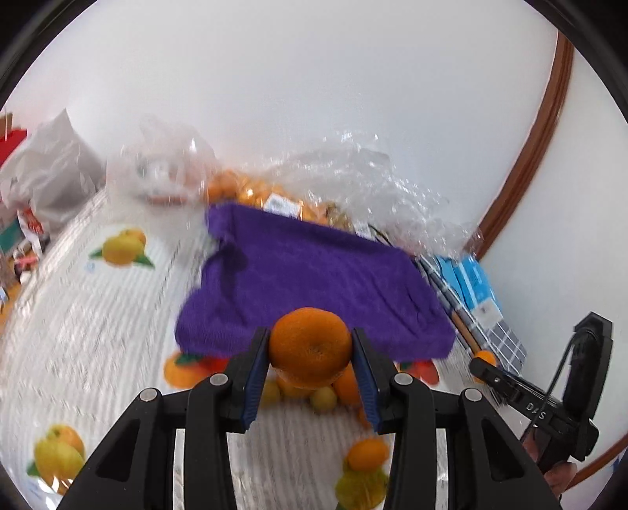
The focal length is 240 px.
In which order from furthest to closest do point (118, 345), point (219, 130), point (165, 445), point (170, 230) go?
point (219, 130) → point (170, 230) → point (118, 345) → point (165, 445)

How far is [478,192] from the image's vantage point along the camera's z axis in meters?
0.567

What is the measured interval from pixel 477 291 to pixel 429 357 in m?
0.225

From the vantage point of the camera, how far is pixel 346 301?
0.313 m

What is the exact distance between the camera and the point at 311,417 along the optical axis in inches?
7.20

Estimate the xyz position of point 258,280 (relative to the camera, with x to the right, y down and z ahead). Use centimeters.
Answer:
(-6.0, 1.0, 27.5)

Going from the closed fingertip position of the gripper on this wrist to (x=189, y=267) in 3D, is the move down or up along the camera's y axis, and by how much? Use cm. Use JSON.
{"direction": "up", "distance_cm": 4.1}

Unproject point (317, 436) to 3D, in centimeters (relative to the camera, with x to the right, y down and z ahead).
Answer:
(0.6, 13.9, 17.0)

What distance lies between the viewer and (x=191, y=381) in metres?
0.164

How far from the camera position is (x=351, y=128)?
419 mm

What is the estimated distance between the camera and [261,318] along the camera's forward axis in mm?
238

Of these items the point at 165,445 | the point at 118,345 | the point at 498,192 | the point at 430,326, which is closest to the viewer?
the point at 165,445

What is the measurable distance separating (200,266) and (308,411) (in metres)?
0.194

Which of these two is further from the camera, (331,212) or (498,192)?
(498,192)

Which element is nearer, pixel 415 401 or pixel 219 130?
pixel 415 401

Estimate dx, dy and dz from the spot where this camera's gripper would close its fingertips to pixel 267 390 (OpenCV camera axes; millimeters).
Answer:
(-33, 57, 39)

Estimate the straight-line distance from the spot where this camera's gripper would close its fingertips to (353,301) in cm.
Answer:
19.6

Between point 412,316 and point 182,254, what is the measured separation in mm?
339

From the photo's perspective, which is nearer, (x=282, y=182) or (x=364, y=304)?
(x=364, y=304)

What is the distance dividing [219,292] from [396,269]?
32.3cm

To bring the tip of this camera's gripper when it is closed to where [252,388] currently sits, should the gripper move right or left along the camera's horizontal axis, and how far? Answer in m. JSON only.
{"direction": "left", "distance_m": 0.020}

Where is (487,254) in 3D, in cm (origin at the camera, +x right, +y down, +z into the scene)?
(59.2, -6.0, 64.2)

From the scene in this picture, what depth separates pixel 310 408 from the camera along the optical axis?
0.623 feet

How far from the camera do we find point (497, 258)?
610 millimetres

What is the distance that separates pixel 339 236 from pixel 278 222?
0.350 ft

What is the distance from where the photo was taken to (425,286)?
0.376m

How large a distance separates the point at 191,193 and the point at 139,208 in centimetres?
12.0
